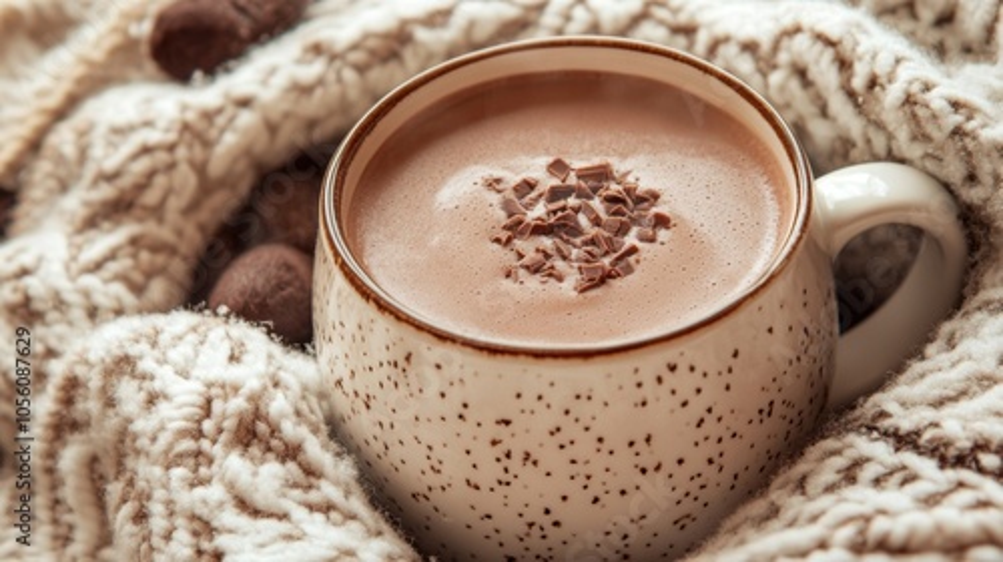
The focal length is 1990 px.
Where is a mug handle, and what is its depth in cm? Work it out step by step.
Position in the image: (921, 282)
Edge pixels: (879, 386), (897, 165)
Size in pixels = √((897 − 879)² + (386 − 165)²) = 222 px
Actual size ≈ 4.0 cm
Depth = focal length × actual size / size in pixels = 1990 × 4.0 / 222 = 35.9 cm
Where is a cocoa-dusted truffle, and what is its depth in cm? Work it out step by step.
Position in the image: (269, 290)
Edge pixels: (227, 267), (311, 314)
Size in pixels = √((311 − 227)² + (314 − 267)²) = 96 px
Actual size ≈ 1.9 cm
Depth = focal length × actual size / size in pixels = 1990 × 1.9 / 96 = 39.4 cm
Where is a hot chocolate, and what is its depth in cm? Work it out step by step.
Position in the image: (544, 149)
Edge pixels: (348, 217), (789, 201)
Size in pixels = √((789 − 348)² + (217 − 201)²) = 441 px
Actual size ≈ 7.9 cm
Depth = focal length × actual size / size in pixels = 1990 × 7.9 / 441 = 35.6 cm
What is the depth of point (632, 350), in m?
0.314
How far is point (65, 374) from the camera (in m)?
0.385
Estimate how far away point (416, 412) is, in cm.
32.9
